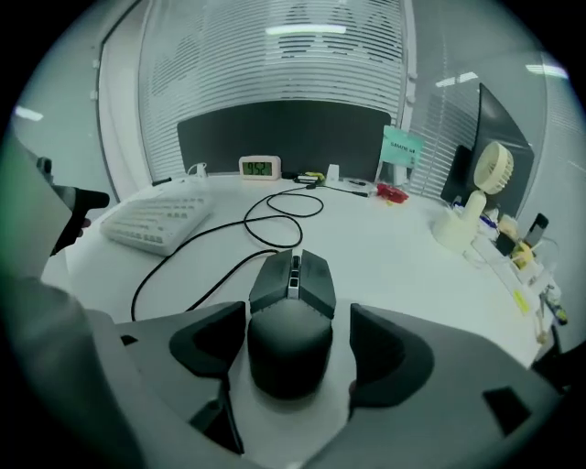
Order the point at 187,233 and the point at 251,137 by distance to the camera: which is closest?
point at 187,233
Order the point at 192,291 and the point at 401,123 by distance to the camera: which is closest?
point at 192,291
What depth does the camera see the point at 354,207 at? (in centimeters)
30.0
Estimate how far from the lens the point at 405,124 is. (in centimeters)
32.2
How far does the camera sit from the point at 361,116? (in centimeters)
32.8
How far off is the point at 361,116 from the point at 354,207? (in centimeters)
30.9
